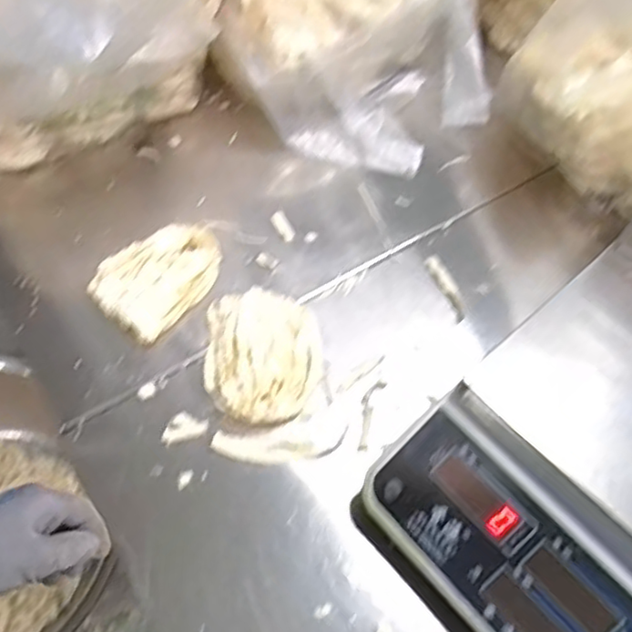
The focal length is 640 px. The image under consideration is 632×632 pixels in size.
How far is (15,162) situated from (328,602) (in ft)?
1.852

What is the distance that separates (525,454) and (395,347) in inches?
7.70

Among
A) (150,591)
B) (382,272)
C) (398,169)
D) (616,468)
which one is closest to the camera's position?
(616,468)

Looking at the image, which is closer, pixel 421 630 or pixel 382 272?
pixel 421 630

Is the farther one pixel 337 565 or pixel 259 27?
pixel 259 27

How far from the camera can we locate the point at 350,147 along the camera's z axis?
77.5 cm

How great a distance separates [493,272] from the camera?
27.87 inches

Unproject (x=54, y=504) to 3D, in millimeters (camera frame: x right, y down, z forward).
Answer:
(-184, 132, 452)

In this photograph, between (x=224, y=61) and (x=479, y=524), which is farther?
(x=224, y=61)

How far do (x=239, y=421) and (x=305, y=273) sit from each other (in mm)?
183

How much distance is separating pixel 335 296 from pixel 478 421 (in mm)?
234

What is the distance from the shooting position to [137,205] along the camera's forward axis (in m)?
0.871

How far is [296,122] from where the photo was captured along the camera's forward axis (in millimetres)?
754

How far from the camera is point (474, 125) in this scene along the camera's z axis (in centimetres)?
81.5

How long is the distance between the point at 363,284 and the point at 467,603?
32.7 cm

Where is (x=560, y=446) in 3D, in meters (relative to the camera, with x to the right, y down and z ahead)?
(0.178, 0.095, 0.469)

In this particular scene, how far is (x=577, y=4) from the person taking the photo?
2.322ft

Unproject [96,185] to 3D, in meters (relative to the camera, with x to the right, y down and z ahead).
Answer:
(-0.276, -0.164, 0.809)

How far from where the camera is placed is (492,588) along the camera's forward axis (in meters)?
0.470

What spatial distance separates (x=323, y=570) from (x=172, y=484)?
0.148 meters

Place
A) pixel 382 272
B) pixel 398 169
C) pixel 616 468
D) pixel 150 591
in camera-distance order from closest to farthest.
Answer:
1. pixel 616 468
2. pixel 150 591
3. pixel 382 272
4. pixel 398 169

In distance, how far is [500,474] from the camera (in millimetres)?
481

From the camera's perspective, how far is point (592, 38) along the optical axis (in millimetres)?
686
